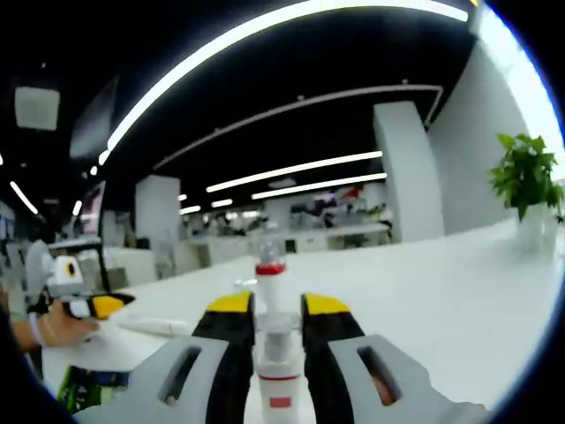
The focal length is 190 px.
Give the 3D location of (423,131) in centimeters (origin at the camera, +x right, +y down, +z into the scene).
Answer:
(226.1, -128.3, 212.2)

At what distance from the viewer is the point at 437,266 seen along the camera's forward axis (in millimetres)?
392

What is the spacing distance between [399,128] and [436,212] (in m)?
1.388

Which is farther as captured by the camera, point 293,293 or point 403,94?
point 403,94

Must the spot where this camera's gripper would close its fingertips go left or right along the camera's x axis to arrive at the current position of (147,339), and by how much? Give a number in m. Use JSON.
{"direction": "left", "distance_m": 0.241}

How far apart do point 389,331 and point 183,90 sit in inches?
118.58

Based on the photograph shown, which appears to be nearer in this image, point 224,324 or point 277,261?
point 224,324

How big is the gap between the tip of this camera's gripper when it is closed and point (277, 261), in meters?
0.110

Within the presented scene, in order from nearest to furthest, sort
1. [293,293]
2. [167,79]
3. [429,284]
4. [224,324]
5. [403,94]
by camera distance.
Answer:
[224,324], [429,284], [293,293], [167,79], [403,94]

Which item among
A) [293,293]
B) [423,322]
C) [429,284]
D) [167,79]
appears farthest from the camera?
[167,79]

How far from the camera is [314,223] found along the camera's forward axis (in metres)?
4.265

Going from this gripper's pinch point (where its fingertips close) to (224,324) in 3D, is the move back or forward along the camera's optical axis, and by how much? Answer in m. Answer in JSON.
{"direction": "back", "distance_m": 0.058}

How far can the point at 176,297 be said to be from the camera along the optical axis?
44.7 centimetres

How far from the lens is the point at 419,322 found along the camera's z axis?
0.651 ft

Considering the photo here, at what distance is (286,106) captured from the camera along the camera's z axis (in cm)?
250.4

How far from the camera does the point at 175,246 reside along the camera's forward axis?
10.135 ft

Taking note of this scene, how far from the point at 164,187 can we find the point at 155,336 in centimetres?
456.4

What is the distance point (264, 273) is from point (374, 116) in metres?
3.330

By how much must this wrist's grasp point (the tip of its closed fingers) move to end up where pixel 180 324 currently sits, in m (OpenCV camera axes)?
(-0.180, 0.135, 0.117)

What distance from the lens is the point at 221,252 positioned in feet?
9.514

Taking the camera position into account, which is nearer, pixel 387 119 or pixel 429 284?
pixel 429 284

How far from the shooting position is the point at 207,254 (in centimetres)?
309.1

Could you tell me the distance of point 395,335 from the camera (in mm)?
193

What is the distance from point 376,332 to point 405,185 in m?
2.657

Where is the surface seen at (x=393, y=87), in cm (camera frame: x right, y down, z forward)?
(155.8, -172.5, 180.6)

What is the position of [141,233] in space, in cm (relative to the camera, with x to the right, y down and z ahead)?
(-313.4, 48.1, 341.2)

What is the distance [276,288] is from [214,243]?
9.738ft
